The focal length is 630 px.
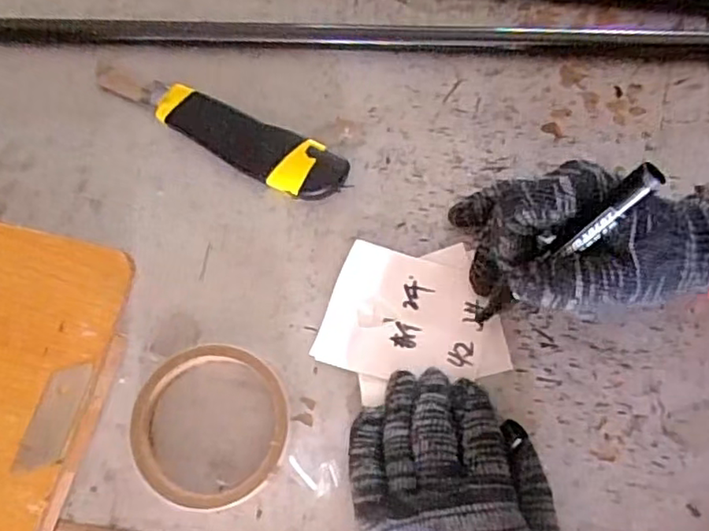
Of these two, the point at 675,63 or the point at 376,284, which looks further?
the point at 675,63

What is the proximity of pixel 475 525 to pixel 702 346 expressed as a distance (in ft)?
0.597

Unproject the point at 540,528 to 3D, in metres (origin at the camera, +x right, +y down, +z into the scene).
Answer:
(0.095, 0.134, 0.320)

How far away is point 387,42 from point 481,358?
0.228m

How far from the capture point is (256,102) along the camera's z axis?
17.12 inches

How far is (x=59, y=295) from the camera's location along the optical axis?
11.30 inches

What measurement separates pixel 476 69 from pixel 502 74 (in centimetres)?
1.8

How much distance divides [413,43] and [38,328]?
1.000ft

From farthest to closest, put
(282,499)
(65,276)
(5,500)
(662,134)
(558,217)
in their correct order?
(662,134) > (282,499) > (558,217) > (65,276) > (5,500)

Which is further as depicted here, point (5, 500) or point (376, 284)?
point (376, 284)

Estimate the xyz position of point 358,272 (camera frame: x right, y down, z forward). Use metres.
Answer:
(0.003, 0.005, 0.389)

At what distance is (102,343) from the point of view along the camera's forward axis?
28.0 centimetres

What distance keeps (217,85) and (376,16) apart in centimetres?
12.9

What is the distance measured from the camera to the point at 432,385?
0.353m

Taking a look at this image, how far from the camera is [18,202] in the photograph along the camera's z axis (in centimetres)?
43.1

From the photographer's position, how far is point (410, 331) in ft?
1.266

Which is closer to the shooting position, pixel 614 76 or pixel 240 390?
pixel 240 390

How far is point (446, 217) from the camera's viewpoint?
0.409m

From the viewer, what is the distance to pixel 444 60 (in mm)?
446

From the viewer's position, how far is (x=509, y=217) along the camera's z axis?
32.6 centimetres

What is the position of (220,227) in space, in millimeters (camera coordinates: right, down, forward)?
(-88, -25, 416)

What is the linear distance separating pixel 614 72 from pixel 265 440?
0.338 meters

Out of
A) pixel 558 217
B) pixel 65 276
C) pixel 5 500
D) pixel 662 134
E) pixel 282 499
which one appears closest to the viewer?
pixel 5 500
